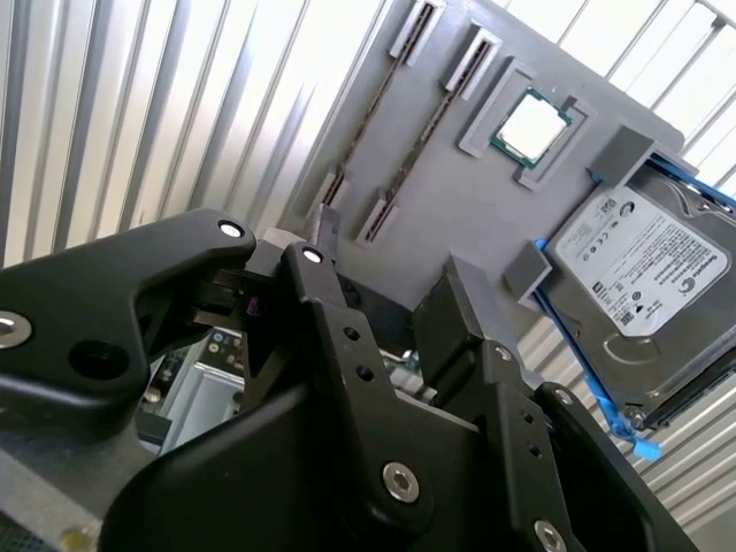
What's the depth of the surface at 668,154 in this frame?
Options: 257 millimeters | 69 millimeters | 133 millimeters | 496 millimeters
257 millimeters
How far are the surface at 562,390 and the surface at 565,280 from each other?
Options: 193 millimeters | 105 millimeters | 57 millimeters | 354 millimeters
193 millimeters
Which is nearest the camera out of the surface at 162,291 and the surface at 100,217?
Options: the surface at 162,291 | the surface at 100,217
the surface at 162,291
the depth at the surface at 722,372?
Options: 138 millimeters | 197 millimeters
197 millimeters
